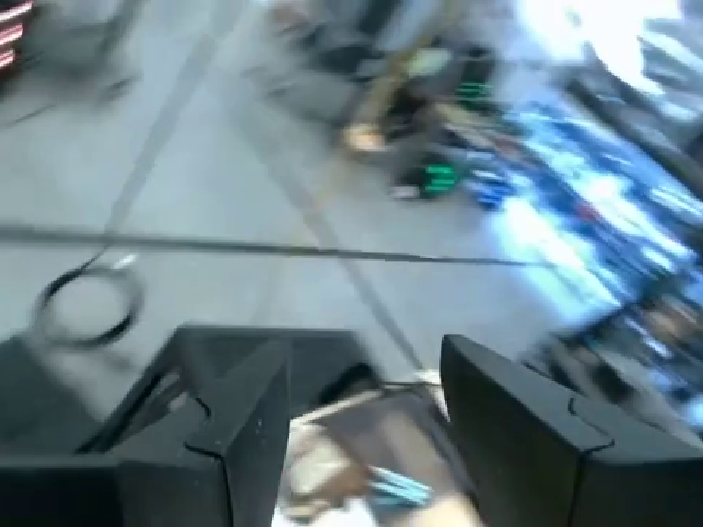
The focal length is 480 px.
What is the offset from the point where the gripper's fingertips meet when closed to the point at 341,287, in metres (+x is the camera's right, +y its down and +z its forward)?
(-0.062, 0.119, 2.612)

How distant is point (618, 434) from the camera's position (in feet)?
0.209

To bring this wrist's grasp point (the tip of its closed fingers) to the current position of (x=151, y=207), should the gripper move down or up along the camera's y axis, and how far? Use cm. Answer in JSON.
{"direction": "up", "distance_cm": 27.8}

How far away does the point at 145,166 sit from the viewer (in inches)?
90.61

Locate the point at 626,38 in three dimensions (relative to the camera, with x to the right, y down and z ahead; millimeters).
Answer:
(2162, -1777, 3894)

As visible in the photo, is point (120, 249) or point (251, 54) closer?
point (120, 249)

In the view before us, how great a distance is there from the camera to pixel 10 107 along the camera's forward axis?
1.936m

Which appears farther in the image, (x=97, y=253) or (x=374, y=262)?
(x=374, y=262)

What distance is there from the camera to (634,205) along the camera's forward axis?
13.395 ft

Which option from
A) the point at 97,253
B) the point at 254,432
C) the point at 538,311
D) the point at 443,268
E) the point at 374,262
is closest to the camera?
the point at 254,432

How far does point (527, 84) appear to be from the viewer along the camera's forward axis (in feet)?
13.639

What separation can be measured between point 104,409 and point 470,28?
3.888 metres

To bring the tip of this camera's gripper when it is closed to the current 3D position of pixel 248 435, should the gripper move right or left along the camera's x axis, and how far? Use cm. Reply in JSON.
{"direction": "left", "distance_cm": 1.7}

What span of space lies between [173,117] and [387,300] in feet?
5.645

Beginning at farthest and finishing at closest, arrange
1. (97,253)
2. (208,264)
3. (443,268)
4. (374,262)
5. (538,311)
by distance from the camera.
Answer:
(538,311) > (443,268) > (374,262) > (208,264) > (97,253)

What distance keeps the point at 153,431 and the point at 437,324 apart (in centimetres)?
320.6

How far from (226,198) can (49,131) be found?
90.0 cm

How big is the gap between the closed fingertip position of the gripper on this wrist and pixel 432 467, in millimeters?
622

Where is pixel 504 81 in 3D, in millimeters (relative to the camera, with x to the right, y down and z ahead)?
(1301, -1560, 4159)

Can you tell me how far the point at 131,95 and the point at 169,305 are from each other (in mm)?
1571

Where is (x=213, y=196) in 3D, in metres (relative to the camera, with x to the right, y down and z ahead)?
(-0.750, -0.359, 2.520)

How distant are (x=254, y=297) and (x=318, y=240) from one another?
2.820 ft

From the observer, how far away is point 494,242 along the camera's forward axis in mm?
4849

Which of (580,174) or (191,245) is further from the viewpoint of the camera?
(580,174)

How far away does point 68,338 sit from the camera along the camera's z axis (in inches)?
54.24

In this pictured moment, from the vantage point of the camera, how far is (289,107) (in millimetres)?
4390

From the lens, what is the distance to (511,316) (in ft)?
13.765
